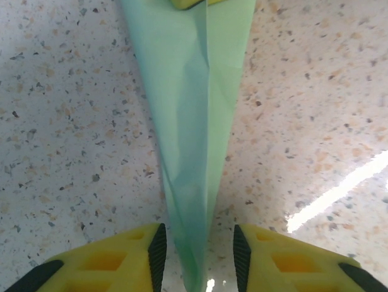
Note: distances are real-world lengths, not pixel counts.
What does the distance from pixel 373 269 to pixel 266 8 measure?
4.45 inches

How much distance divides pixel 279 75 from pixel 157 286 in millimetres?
91

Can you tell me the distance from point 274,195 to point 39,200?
0.343ft

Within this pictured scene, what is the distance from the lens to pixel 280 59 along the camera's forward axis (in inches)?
3.88

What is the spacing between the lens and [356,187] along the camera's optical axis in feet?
0.32

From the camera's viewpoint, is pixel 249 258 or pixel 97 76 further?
pixel 97 76

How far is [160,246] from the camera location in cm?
8.6

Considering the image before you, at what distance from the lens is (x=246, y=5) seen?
0.10 meters

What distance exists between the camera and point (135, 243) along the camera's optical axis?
7.3 cm

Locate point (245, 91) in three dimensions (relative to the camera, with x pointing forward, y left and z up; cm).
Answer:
(10.1, -2.1, 2.2)

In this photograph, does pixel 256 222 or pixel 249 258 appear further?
pixel 256 222

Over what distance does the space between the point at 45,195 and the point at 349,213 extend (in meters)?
0.13

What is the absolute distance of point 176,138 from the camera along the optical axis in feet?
0.33

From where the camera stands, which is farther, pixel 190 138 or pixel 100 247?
pixel 190 138

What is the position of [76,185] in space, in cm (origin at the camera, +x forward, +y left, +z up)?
(11.0, 5.3, -1.7)

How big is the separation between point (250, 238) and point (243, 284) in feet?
0.05

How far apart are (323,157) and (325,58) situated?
39mm

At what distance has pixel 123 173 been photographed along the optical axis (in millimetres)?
108

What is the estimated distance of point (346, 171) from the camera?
97 millimetres

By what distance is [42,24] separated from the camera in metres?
0.11

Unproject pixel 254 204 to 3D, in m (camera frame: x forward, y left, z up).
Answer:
(0.101, -0.025, -0.024)
